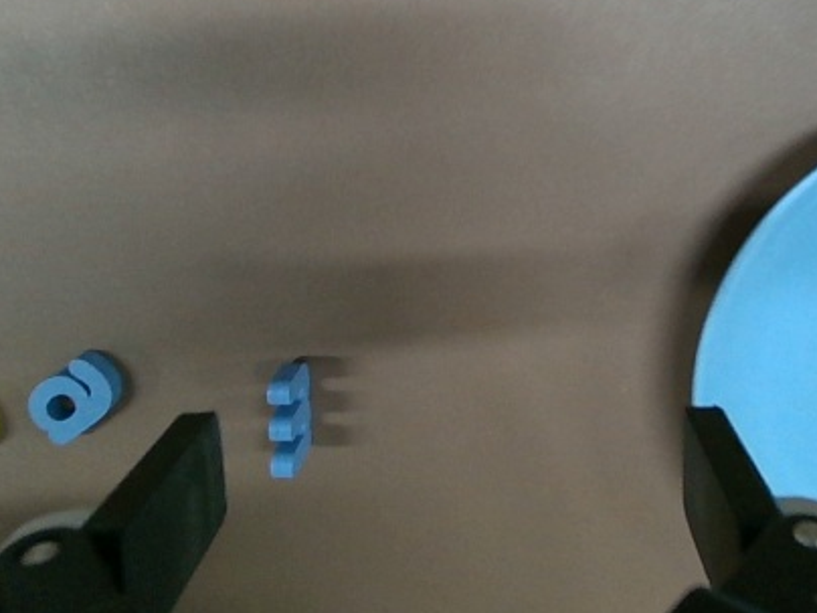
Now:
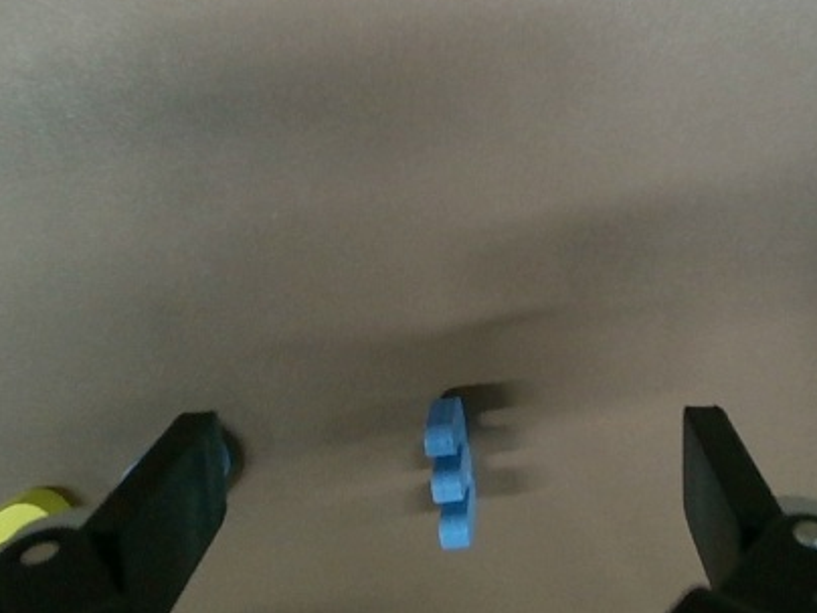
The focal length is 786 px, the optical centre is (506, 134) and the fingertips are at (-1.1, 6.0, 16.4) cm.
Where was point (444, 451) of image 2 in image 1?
[282, 401]
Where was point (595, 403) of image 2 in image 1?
[416, 384]
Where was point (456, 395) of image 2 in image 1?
[304, 361]
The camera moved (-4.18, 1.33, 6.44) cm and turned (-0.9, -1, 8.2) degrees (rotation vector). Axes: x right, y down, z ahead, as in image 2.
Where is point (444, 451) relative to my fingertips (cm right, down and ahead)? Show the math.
Match in image 1: (282, 401)
Lens distortion: small
Corrected for the turn = (282, 401) rotated by (0.9, 1, -8.2) degrees = (337, 414)
Shift in x = 337 − 444 = -107 px
Pixels from centre = 337 − 506 = -169 px
Depth = (focal length × move right − pixels from centre × move ahead) ÷ shift = (786 × (-4.18) − (-169) × 6.44) ÷ (-107) = (-3285.48 − (-1088.36)) ÷ (-107) = -2197.12 ÷ (-107) = 20.5 cm
Right of the camera = (x − centre x) × depth ÷ focal length = (444 − 506) × 20.5 ÷ 786 = -1.6 cm
Down from the camera = (y − centre y) × depth ÷ focal length = (451 − 134) × 20.5 ÷ 786 = 8.3 cm
From the fingertips = (right, down, depth) − fingertips = (-1.6, 8.3, 20.5) − (-1.1, 6.0, 16.4) = (-0.5, 2.3, 4.1) cm
Between the fingers? no
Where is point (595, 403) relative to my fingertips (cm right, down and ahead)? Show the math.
Match in image 1: (416, 384)
Lens distortion: small
Corrected for the turn = (416, 384) rotated by (0.9, 1, -8.2) degrees = (466, 379)
Shift in x = 466 − 595 = -129 px
Pixels from centre = 466 − 506 = -40 px
Depth = (focal length × move right − pixels from centre × move ahead) ÷ shift = (786 × (-4.18) − (-40) × 6.44) ÷ (-129) = (-3285.48 − (-257.6)) ÷ (-129) = -3027.88 ÷ (-129) = 23.5 cm
Right of the camera = (x − centre x) × depth ÷ focal length = (595 − 506) × 23.5 ÷ 786 = 2.7 cm
Down from the camera = (y − centre y) × depth ÷ focal length = (403 − 134) × 23.5 ÷ 786 = 8.0 cm
From the fingertips = (right, down, depth) − fingertips = (2.7, 8.0, 23.5) − (-1.1, 6.0, 16.4) = (3.8, 2.0, 7.1) cm
Between the fingers? no
